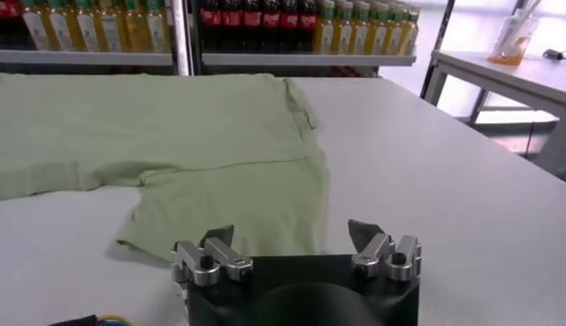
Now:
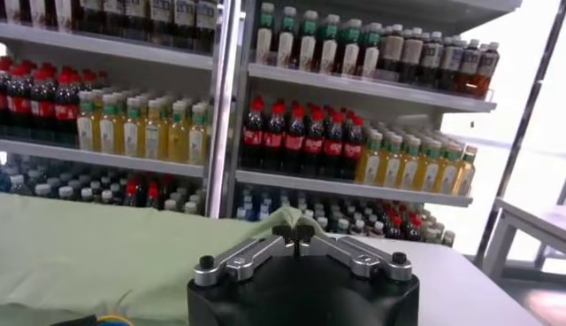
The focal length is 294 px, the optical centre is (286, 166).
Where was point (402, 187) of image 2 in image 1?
[355, 52]
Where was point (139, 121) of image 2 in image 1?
[91, 13]
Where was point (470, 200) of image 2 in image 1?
[414, 58]
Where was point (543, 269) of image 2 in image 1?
[476, 121]
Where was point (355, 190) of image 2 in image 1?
[314, 61]
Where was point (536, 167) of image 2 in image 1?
[478, 28]
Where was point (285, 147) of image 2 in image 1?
[244, 25]
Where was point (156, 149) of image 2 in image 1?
[118, 41]
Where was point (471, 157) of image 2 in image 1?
[415, 16]
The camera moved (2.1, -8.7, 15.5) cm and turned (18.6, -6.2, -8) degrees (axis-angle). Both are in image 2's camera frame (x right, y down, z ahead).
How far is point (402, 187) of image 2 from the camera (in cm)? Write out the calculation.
In image 1: (355, 52)
Lens distortion: small
With the camera's turn undone = (355, 52) rotated by (-18.6, 6.2, 8) degrees = (393, 163)
Disparity in y = 163 - 187 = -24 px
Pixels from centre = 163 - 166 = -3 px
Depth = (focal length * move down - pixels from centre * move ahead) / disparity = (294 * (-8.7) - (-3) * 15.5) / (-24) = (-2557.8 - (-46.5)) / (-24) = -2511.3 / (-24) = 104.6 cm
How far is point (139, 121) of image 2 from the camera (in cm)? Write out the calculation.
In image 1: (91, 13)
Lens distortion: small
With the camera's turn undone = (91, 13) rotated by (-18.6, 6.2, 8) degrees = (165, 106)
Disparity in x = 165 - 139 = 26 px
Pixels from centre = 165 - 286 = -121 px
Depth = (focal length * move right - pixels from centre * move ahead) / disparity = (294 * 2.1 - (-121) * 15.5) / 26 = (617.4 - (-1875.5)) / 26 = 2492.9 / 26 = 95.9 cm
